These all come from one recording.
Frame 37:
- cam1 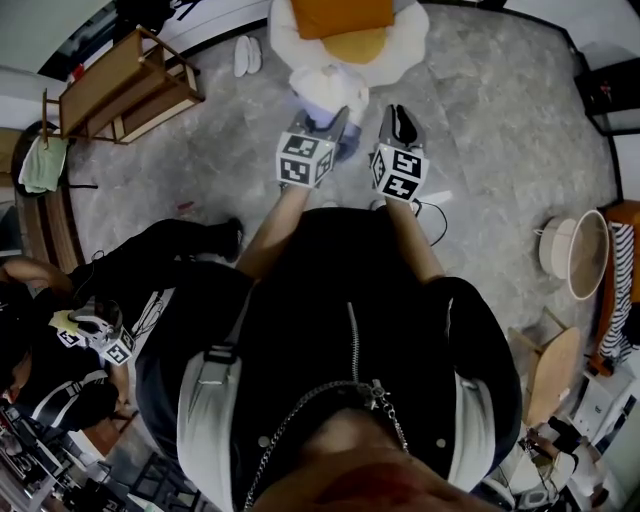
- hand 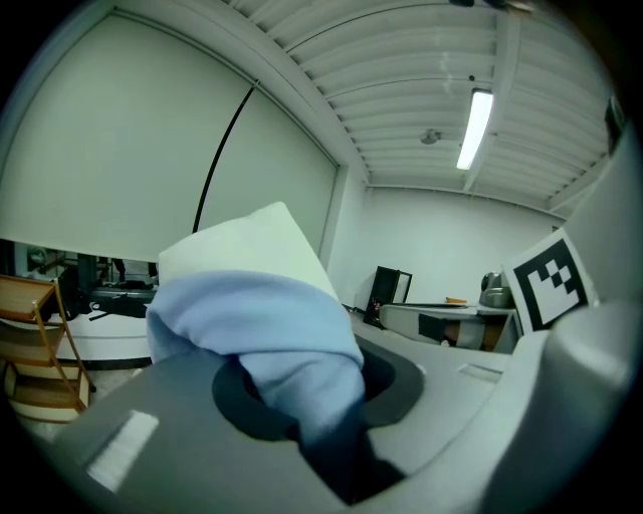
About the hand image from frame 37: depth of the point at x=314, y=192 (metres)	2.05
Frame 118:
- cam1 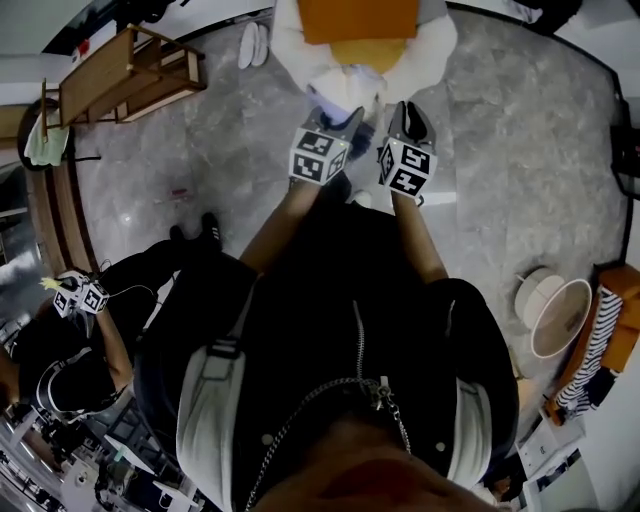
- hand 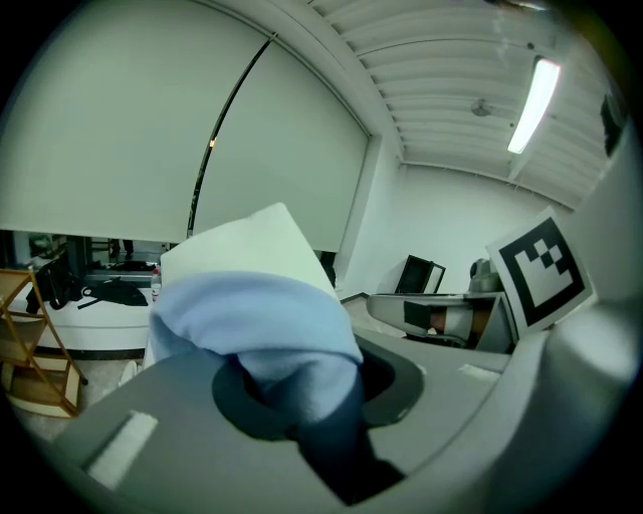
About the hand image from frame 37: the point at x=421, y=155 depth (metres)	1.90
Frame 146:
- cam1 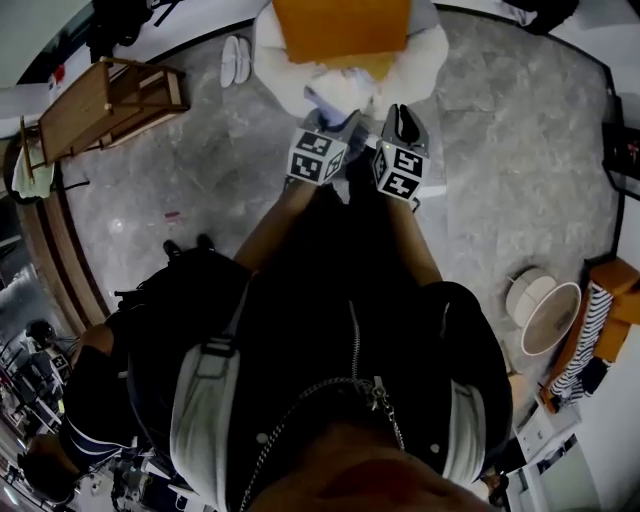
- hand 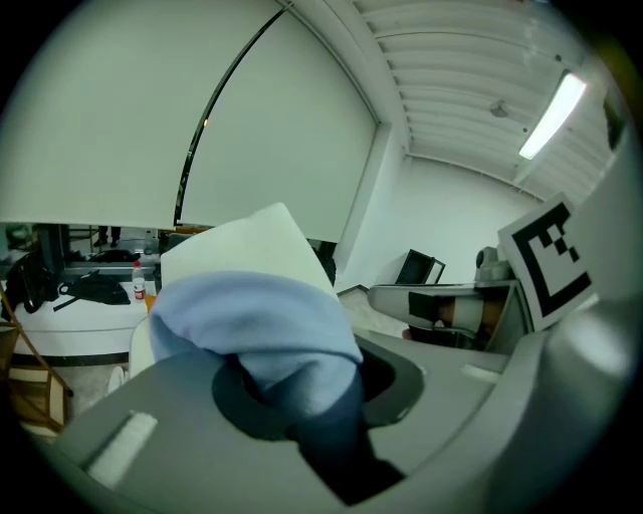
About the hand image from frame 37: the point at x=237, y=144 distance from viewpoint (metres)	1.05
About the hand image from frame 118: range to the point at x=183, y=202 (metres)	0.70
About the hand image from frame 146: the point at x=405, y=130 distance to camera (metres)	1.70
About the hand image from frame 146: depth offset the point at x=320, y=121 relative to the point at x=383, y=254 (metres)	-1.61
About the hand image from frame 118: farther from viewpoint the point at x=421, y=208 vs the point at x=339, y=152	point at x=421, y=208
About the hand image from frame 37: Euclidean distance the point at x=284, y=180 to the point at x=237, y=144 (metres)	0.63
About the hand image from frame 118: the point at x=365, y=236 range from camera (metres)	2.14
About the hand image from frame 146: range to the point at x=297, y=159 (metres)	1.04
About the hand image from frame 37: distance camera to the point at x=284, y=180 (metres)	1.57
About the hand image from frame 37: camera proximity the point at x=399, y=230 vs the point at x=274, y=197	point at x=274, y=197
